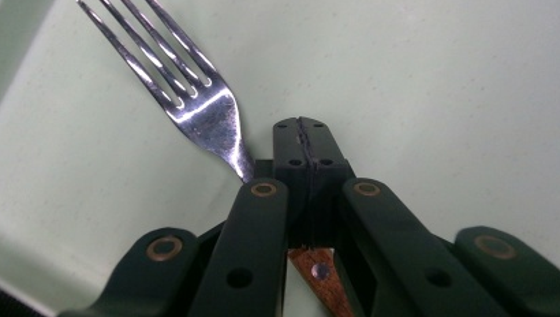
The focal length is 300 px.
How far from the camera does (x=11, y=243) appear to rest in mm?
111

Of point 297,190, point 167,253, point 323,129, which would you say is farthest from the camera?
point 323,129

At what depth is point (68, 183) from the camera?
112mm

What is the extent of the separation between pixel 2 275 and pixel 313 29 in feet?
0.471

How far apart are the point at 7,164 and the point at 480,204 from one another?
181mm

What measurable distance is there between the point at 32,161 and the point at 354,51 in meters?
0.130

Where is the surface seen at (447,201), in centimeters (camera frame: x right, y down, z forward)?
(6.4, 1.6, 11.3)

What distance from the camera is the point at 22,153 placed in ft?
0.367

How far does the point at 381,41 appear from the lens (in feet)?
0.364

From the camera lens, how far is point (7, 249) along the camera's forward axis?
0.110m

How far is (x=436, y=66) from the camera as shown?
111 millimetres

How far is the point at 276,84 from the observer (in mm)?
111

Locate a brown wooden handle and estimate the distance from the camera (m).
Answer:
[324,278], 0.098 m

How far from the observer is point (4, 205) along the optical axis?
0.369ft

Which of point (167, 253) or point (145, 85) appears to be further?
point (145, 85)

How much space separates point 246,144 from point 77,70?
0.071 m

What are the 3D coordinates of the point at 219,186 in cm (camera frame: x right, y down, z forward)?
(-2.3, 1.1, 11.2)

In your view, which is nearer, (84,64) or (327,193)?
(327,193)
